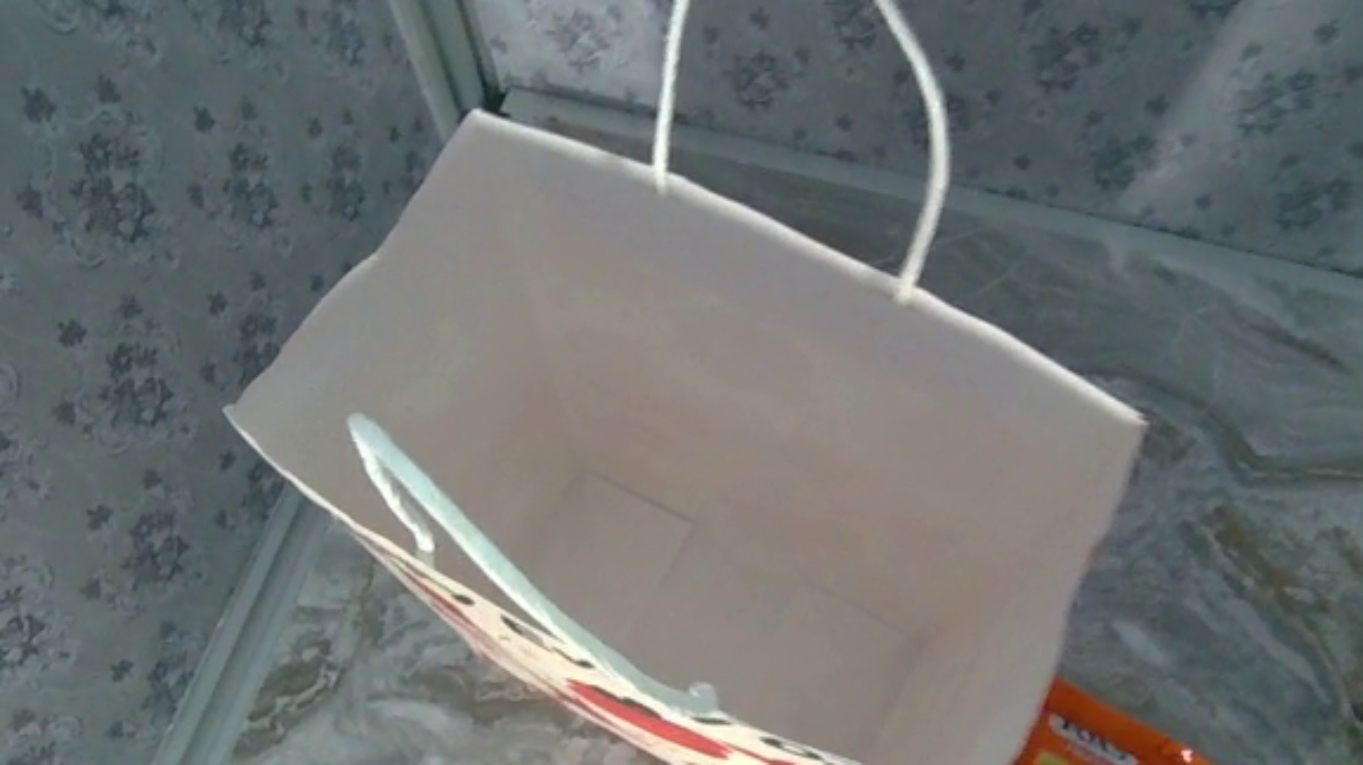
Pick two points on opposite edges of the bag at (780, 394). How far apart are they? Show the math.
Actual size ≈ 21.4 cm
Edge pixels: (469, 117), (1061, 645)
Size in pixels = sqrt((1061 - 469)^2 + (645 - 117)^2) = 793 px
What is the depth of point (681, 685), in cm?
47.0
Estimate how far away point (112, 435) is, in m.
0.409
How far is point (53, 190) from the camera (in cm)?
35.3
